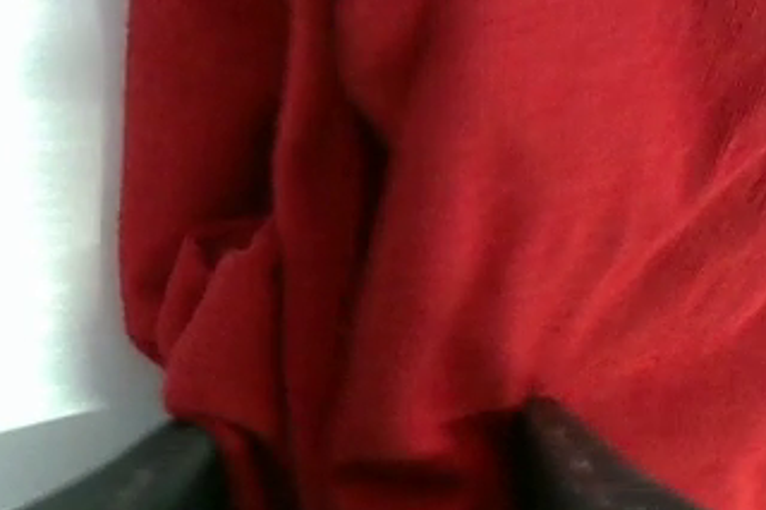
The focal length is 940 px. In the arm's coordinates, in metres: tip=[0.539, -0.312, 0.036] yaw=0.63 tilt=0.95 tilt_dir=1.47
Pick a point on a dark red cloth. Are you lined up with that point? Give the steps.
Dark red cloth: pixel (558, 80)
Where the gripper would land if lowered straight down: (313, 388)
Gap right in the image: about -0.002 m
Gap up in the image: about 0.051 m
Image right, in the arm's axes = (cos(yaw), sin(yaw)) = (cos(0.63), sin(0.63)) = (0.808, 0.589)
Image up, in the arm's axes = (-sin(yaw), cos(yaw)) = (-0.589, 0.808)
Move = gap right * image right + gap up * image up = -0.002 * (0.808, 0.589) + 0.051 * (-0.589, 0.808) = (-0.032, 0.040) m
New position = tip + move = (0.539, -0.312) + (-0.032, 0.040) = (0.507, -0.272) m
Length of the move = sqrt((-0.032)^2 + 0.040^2) = 0.051 m
Lined up (within 0.02 m)? 0.051 >= 0.02, so no
